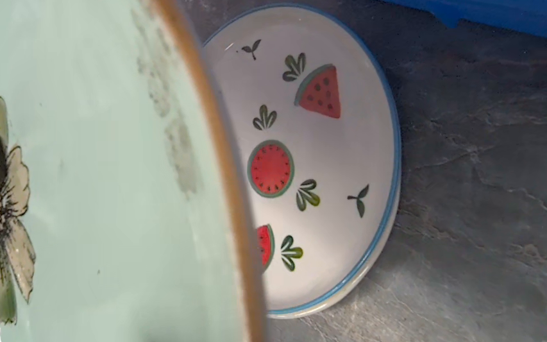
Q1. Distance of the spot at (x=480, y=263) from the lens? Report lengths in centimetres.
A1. 27.2 centimetres

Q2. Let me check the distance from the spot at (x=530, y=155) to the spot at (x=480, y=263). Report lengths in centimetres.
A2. 5.9 centimetres

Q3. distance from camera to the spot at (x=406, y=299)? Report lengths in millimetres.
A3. 292 millimetres

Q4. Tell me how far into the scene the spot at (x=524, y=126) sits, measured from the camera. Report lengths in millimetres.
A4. 266 millimetres

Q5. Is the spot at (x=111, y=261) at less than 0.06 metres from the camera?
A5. No

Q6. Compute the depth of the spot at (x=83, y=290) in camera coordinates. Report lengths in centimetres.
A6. 12.3 centimetres

